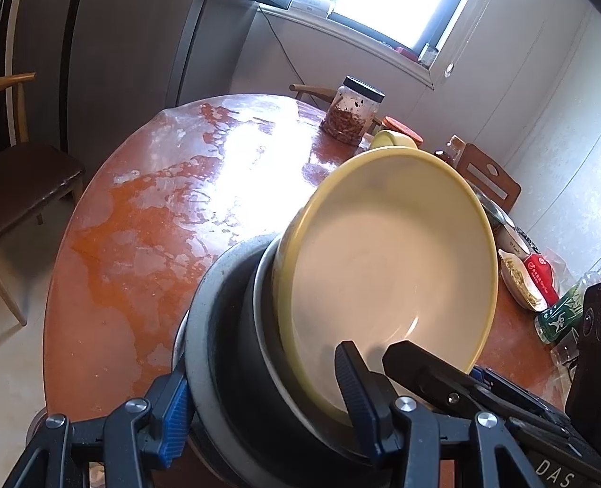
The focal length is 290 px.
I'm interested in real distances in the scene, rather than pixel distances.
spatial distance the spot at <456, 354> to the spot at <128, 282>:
21.7 centimetres.
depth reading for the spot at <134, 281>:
18.8 centimetres.
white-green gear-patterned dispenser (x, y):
Not in this picture.
